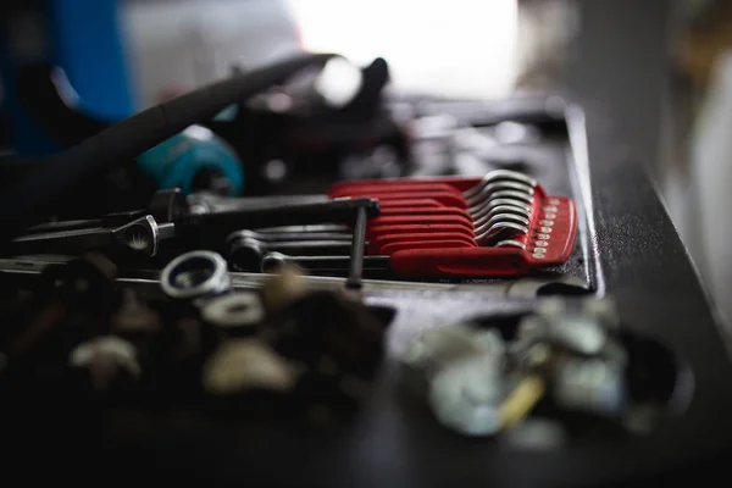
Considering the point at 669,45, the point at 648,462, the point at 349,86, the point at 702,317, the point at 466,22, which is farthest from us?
the point at 466,22

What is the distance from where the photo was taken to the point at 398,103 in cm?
123

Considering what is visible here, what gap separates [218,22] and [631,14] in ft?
4.41

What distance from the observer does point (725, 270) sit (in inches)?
54.7

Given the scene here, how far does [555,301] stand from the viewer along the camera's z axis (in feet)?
1.45

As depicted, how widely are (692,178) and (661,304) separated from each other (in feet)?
4.28

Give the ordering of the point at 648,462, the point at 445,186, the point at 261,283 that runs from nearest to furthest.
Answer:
the point at 648,462 < the point at 261,283 < the point at 445,186

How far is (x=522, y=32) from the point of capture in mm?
2107

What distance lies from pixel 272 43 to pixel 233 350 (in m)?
2.20

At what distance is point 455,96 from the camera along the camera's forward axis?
1.33 metres

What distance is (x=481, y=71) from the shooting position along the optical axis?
7.14 feet

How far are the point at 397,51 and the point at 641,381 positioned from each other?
2044mm

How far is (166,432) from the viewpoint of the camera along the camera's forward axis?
37cm

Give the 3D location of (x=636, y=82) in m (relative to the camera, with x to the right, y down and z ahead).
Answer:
(0.65, -0.39, 1.88)

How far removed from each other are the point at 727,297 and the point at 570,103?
0.48 metres

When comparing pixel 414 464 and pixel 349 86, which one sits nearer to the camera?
pixel 414 464

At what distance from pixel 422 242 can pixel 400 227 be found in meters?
0.03

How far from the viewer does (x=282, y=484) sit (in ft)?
1.10

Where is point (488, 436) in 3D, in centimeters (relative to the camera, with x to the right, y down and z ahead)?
(6, 9, 36)

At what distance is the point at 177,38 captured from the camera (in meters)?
2.57

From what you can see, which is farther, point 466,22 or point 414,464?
point 466,22

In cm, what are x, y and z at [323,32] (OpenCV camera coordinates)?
(-13, -64, 234)
